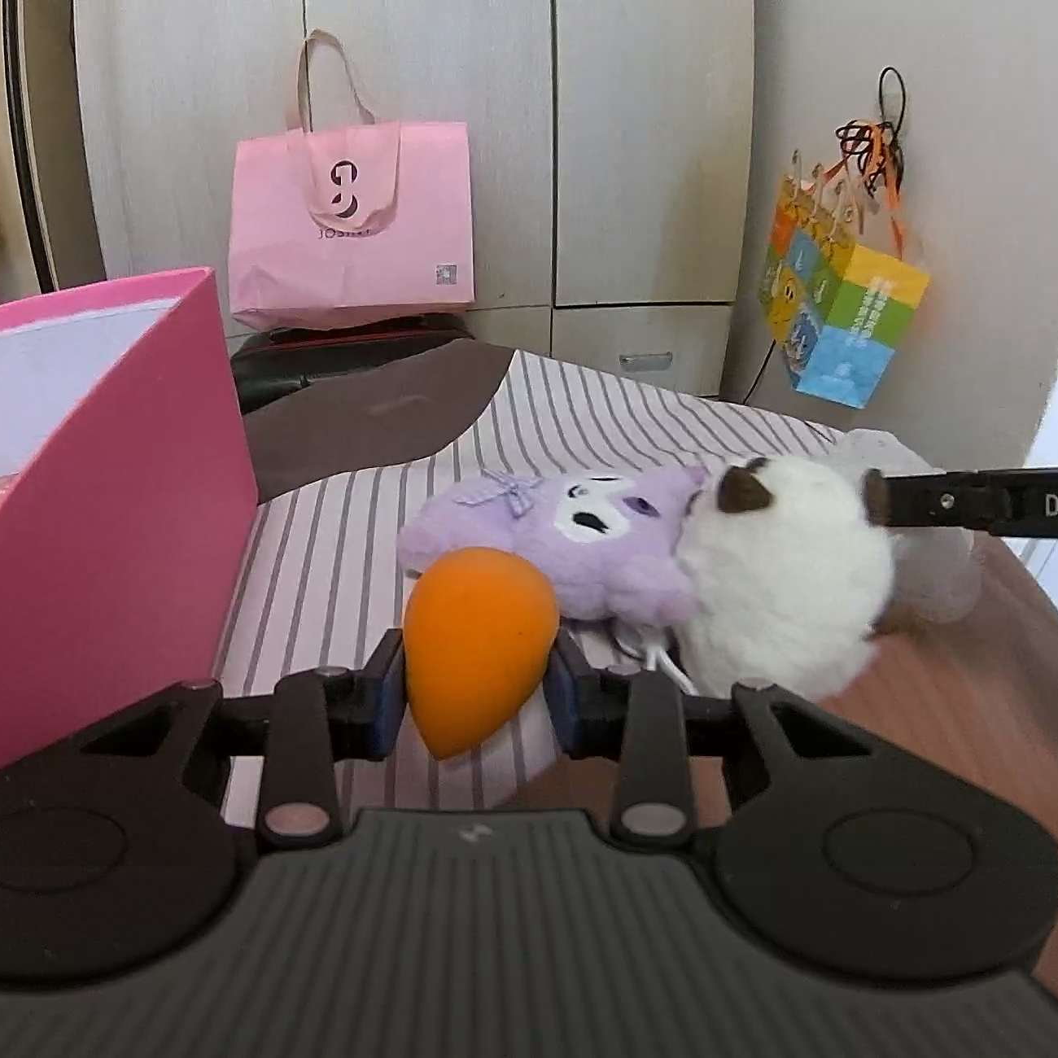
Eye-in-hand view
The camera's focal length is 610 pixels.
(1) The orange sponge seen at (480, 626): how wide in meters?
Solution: 0.034
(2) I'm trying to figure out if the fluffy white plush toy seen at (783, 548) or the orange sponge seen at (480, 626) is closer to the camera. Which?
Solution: orange sponge
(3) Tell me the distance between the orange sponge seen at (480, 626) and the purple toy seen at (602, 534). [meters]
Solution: 0.073
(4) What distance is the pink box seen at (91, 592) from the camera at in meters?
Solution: 0.118
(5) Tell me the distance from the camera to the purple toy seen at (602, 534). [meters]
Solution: 0.192
